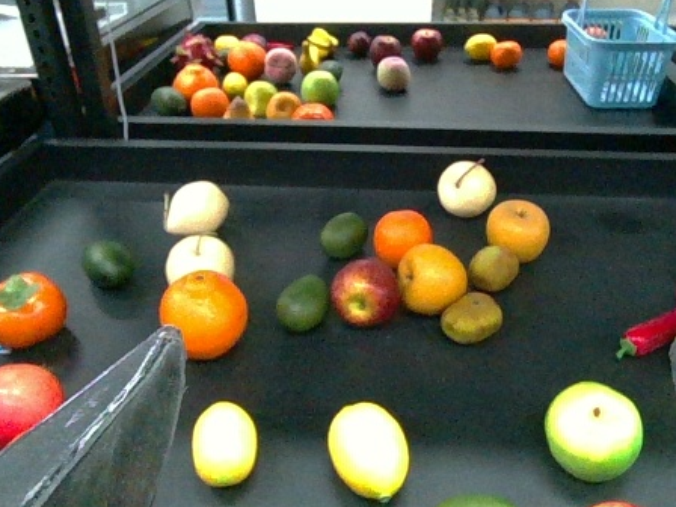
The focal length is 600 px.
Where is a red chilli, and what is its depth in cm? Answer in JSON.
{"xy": [654, 326], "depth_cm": 68.1}
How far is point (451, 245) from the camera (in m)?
0.881
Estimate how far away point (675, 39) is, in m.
1.327
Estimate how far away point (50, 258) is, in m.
0.851
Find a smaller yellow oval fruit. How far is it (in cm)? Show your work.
Pixel: (225, 441)
Edge pixels: (224, 402), (224, 488)
Size in the image = 488 - 402 = 86 px
Physical size: about 7.5 cm
Distance = focal length * physical size / size in the image = 600 * 7.5 / 86 = 52.3 cm
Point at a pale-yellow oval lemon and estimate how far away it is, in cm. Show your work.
Pixel: (368, 450)
Edge pixels: (335, 416), (403, 485)
Size in the image = sqrt((403 - 335)^2 + (485 - 416)^2) = 97 px
Physical size: about 8.5 cm
Distance = focal length * physical size / size in the image = 600 * 8.5 / 97 = 52.6 cm
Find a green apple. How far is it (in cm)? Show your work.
Pixel: (593, 430)
Edge pixels: (572, 474), (614, 389)
Size in the image = sqrt((614 - 572)^2 + (474 - 389)^2) = 95 px
Physical size: about 8.5 cm
Distance = focal length * physical size / size in the image = 600 * 8.5 / 95 = 53.7 cm
